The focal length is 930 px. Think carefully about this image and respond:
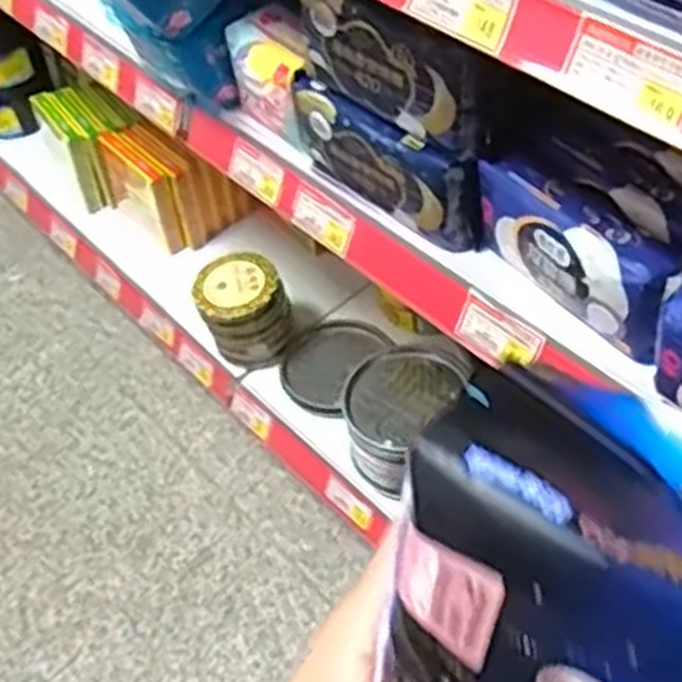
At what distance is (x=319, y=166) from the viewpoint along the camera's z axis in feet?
2.583

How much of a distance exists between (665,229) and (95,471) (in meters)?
0.859

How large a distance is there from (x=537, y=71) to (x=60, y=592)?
900 mm

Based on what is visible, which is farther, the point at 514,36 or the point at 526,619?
the point at 514,36

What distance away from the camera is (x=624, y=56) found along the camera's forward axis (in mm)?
443

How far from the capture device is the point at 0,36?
1.401m

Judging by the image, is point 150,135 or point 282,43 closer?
point 282,43

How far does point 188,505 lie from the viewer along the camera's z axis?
1204mm

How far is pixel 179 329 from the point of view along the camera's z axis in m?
1.228

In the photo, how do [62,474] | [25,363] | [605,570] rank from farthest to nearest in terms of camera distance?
1. [25,363]
2. [62,474]
3. [605,570]

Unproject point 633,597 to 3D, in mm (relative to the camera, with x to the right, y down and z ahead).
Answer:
(50, 44, 160)

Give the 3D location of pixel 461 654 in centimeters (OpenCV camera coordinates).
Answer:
(2.3, 5.8, 17.8)

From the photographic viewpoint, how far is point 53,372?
4.530 ft

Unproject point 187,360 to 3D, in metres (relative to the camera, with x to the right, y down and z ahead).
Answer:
(-0.197, 0.024, 1.234)

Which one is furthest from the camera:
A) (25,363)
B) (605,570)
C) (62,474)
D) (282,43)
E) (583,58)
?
(25,363)

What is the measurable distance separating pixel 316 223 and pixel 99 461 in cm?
59.0

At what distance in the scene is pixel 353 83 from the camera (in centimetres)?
69.7

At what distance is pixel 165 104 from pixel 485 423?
799mm

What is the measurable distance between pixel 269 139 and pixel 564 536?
28.28 inches

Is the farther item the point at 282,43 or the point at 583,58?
the point at 282,43

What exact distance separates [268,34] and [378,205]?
181 mm

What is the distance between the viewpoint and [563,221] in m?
0.622

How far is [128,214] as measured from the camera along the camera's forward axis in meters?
1.382
